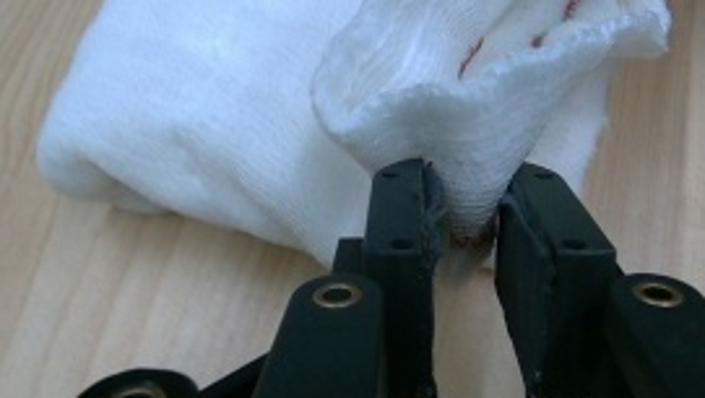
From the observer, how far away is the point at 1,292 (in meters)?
0.152

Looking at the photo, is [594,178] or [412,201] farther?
[594,178]

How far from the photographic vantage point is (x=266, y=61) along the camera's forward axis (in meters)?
0.130

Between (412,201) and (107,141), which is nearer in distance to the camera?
(412,201)

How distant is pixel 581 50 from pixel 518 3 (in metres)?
0.029

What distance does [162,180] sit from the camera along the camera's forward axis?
0.425 ft

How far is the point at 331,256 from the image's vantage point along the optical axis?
0.367 feet

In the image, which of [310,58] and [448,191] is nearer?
[448,191]

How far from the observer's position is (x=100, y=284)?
0.488ft

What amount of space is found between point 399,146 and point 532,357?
0.041 meters

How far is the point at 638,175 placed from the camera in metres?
0.141

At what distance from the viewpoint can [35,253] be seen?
15.6 centimetres

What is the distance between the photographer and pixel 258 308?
139mm

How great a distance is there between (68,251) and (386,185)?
0.330 feet

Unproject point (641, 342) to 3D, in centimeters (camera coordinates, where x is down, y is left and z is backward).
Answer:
(1.7, -3.3, -6.1)

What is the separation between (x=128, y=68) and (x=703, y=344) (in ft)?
0.400

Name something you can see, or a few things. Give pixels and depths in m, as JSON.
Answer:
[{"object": "cloth", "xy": [264, 79], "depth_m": 0.127}]

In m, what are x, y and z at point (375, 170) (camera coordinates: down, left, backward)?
(-0.005, -0.005, -0.102)
